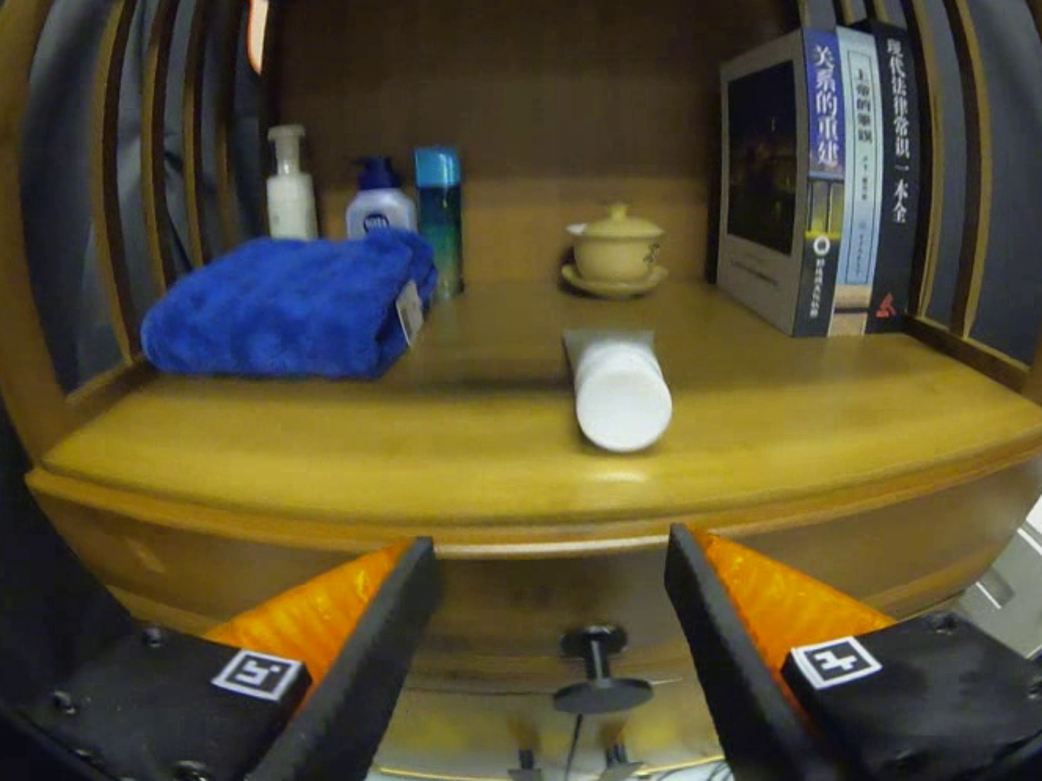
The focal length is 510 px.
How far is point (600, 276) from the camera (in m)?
0.414
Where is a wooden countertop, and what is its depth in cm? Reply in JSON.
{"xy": [469, 447], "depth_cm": 20.5}
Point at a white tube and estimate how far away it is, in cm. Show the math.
Position in the image: (620, 388)
Edge pixels: (573, 396), (666, 381)
Apparent size = sqrt((666 - 573)^2 + (396 - 381)^2) = 94 px
True size ≈ 3.5 cm
Depth = focal length * true size / apparent size = 510 * 3.5 / 94 = 19.0 cm
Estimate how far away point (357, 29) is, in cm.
39.7
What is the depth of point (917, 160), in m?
0.272
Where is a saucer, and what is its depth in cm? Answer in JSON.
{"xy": [614, 289], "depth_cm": 41.1}
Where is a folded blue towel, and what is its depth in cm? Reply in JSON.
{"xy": [289, 308], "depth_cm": 26.0}
